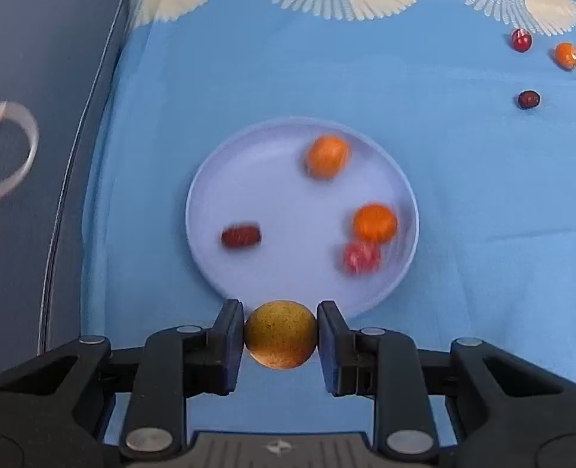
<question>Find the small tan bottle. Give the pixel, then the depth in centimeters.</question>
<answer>I can't see the small tan bottle here.</answer>
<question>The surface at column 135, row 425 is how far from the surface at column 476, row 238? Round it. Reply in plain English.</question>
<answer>~38 centimetres</answer>
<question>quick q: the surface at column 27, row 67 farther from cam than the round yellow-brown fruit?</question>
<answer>yes</answer>
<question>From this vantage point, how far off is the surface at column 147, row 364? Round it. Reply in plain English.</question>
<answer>Depth: 9 centimetres.</answer>
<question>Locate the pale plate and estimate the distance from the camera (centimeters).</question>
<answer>column 235, row 186, 40 centimetres</answer>
